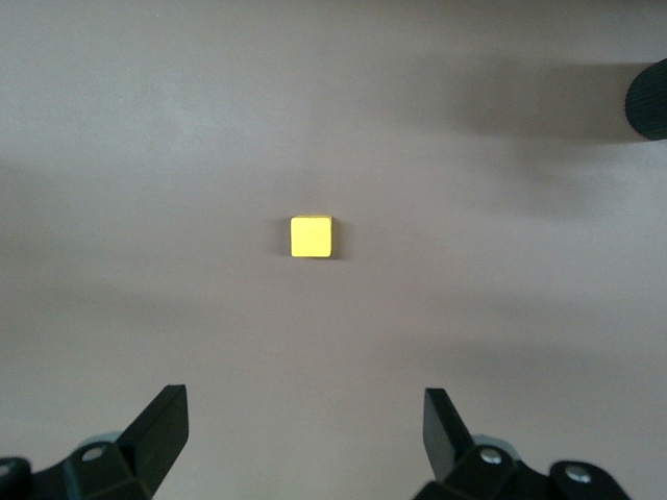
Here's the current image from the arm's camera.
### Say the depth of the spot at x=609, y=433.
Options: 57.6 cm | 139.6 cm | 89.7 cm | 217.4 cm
57.6 cm

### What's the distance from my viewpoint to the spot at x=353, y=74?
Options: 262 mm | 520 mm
520 mm

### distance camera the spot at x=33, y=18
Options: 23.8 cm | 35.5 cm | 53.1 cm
53.1 cm

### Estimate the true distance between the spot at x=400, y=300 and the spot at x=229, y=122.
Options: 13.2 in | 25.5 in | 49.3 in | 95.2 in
13.2 in

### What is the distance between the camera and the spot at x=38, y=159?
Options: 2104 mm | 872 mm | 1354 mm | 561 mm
561 mm

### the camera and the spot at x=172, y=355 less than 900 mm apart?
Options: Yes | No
Yes

